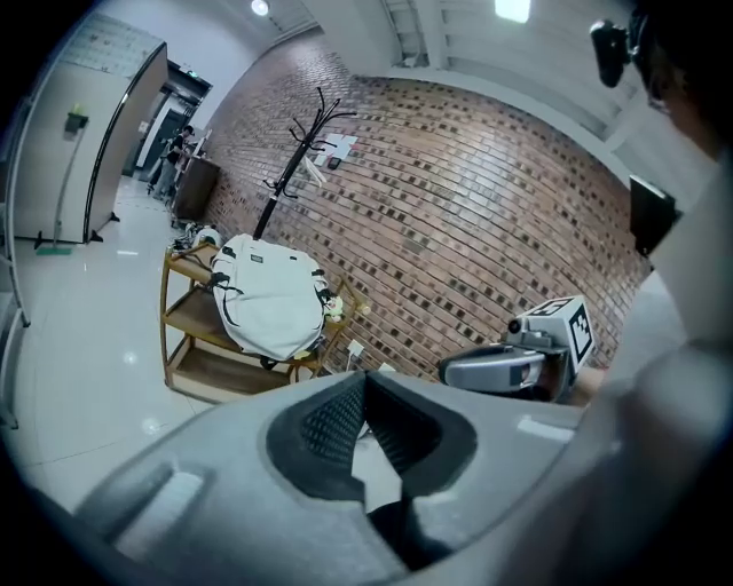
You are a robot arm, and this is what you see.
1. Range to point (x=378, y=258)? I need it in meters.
1.025 m.
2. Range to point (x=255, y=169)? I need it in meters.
1.475 m.
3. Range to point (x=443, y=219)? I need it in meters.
0.883 m.
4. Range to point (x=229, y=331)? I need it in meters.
0.372 m.
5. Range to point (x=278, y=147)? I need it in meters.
1.354 m.
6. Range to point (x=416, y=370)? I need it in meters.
0.959 m.
